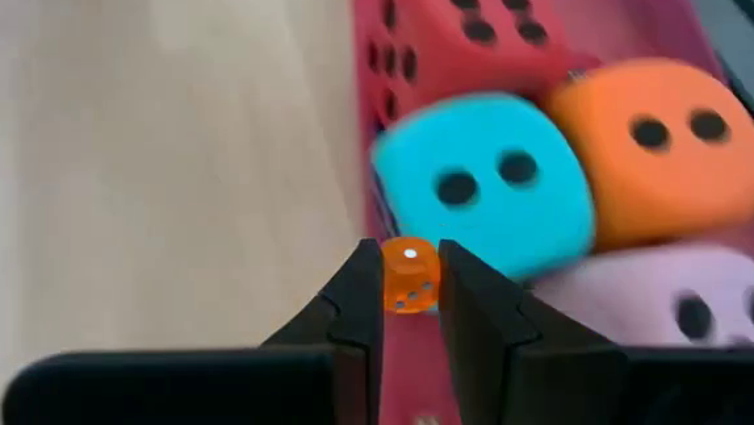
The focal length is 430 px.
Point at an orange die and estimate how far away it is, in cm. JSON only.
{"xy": [654, 123], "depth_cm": 18.4}
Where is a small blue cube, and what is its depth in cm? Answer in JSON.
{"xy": [476, 165], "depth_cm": 17.6}
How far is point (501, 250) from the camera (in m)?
0.16
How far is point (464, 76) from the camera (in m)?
0.19
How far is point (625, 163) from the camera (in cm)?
17.8
